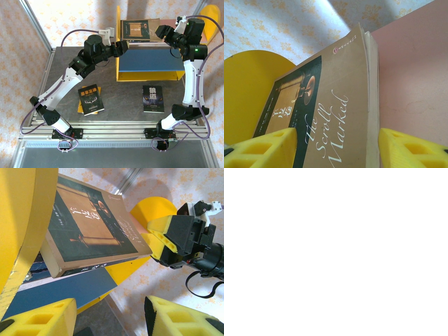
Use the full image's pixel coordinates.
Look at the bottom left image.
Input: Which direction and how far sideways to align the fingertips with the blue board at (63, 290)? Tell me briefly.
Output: Around 0.157 meters to the left.
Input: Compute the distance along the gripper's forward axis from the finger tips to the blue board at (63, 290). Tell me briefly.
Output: Close to 0.272 meters.
